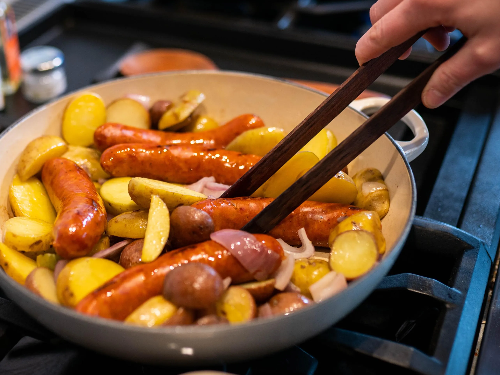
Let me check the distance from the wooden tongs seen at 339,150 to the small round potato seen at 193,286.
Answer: 12.3cm
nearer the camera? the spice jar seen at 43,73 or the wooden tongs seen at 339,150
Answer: The wooden tongs
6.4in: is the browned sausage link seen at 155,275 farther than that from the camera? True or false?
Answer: True
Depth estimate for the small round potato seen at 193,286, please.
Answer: 38.2cm
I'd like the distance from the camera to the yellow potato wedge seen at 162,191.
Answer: 45.4cm
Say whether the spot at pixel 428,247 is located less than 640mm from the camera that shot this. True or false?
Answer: True
